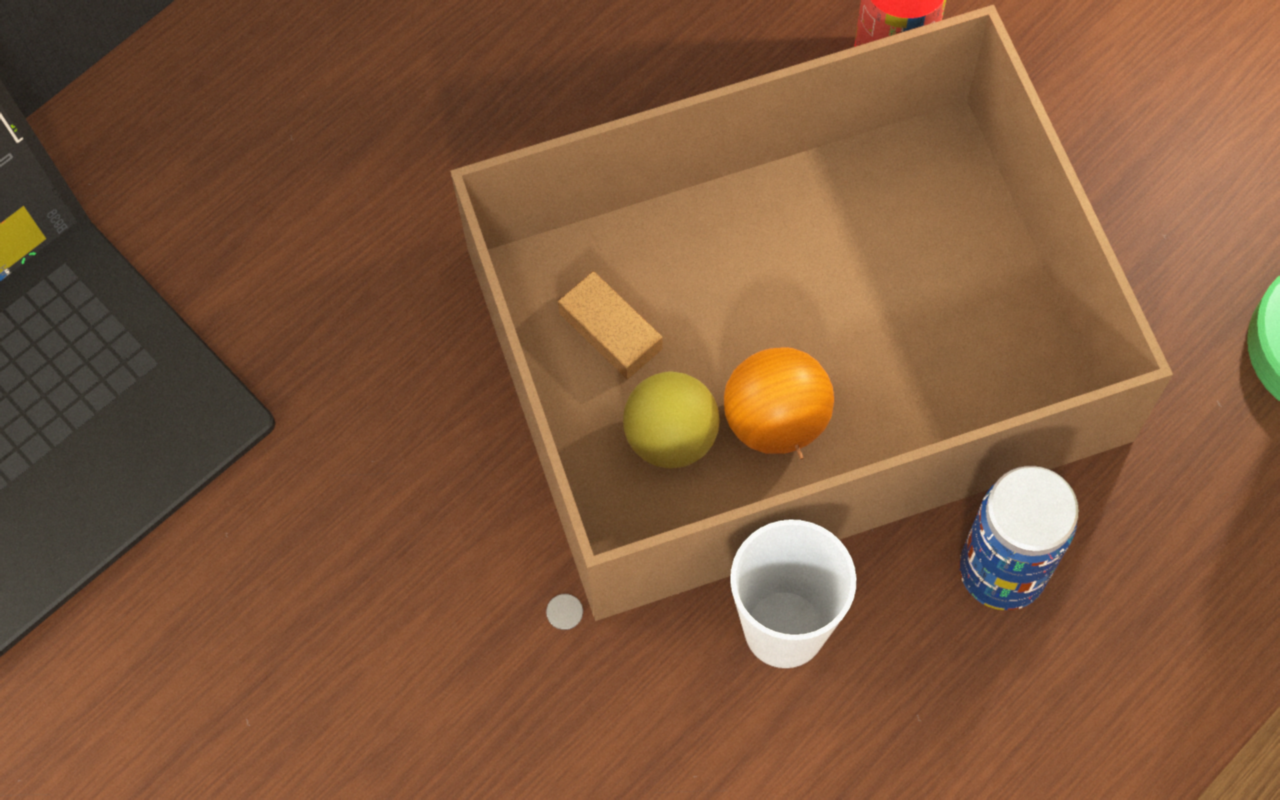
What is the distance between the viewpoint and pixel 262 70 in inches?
59.91

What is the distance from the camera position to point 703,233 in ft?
4.781

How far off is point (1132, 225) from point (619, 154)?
0.385 m

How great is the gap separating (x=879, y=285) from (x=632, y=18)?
0.295 meters

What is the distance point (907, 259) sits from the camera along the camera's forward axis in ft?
4.743

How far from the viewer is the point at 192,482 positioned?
1.381 meters

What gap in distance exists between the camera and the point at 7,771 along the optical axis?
1.318m

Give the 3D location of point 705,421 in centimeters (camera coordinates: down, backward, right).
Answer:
(1.5, -134.1, 4.5)

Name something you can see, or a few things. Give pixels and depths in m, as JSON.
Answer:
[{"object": "cup", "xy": [791, 590], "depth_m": 1.345}, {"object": "ball", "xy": [671, 420], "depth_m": 1.332}]

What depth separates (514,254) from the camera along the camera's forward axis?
1.454 metres

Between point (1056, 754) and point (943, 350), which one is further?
point (943, 350)

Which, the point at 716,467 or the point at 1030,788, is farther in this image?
the point at 716,467

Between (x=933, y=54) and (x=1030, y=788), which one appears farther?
(x=933, y=54)

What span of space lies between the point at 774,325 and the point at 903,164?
0.541 ft

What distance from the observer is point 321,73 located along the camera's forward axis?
4.986ft

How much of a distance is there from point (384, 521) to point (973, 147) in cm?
51.9

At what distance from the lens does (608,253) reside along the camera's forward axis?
145.2 cm

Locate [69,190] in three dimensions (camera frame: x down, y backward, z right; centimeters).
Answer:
(-15.1, -142.4, -41.2)
